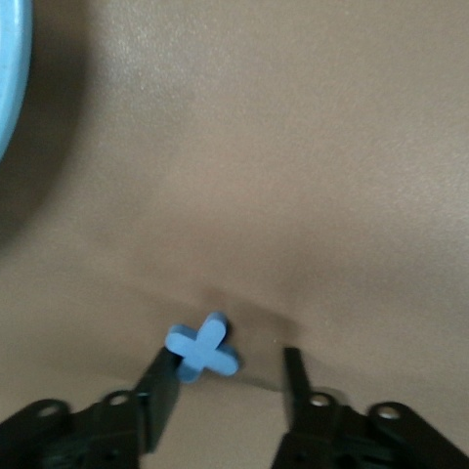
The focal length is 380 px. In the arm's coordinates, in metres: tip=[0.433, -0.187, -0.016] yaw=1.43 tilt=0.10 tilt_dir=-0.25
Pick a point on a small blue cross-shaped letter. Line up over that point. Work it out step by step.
Small blue cross-shaped letter: at (201, 349)
Spot straight below the gripper: (229, 381)
Gap right in the picture ≈ -0.008 m
Gap up in the picture ≈ 0.024 m
Picture right, in the arm's axes = (cos(yaw), sin(yaw)) = (cos(1.43), sin(1.43)) = (0.140, 0.990)
Picture up, in the arm's axes = (-sin(yaw), cos(yaw)) = (-0.990, 0.140)
Move = gap right × picture right + gap up × picture up = -0.008 × (0.140, 0.990) + 0.024 × (-0.990, 0.140) = (-0.025, -0.005) m
Target = tip + move = (0.433, -0.187) + (-0.025, -0.005) = (0.408, -0.192) m
Length of the move = √((-0.025)² + (-0.005)²) = 0.025 m
Lined up already (within 0.02 m)? 0.025 ≥ 0.02, so no
